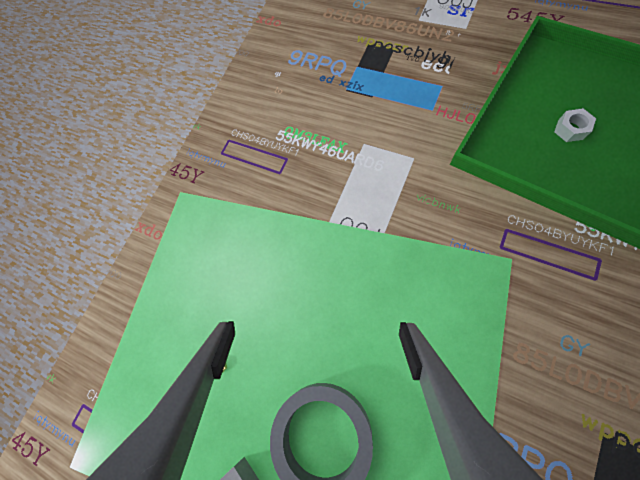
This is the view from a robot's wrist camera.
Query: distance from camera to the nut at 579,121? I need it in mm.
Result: Approximately 386 millimeters.
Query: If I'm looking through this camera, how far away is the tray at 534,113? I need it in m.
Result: Around 0.404 meters.
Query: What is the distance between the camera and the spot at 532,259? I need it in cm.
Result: I'd estimate 35.8 centimeters.
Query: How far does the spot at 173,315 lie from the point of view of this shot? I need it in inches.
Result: Around 15.8 inches.
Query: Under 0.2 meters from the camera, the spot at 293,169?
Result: No
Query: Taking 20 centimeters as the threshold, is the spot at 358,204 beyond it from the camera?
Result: Yes
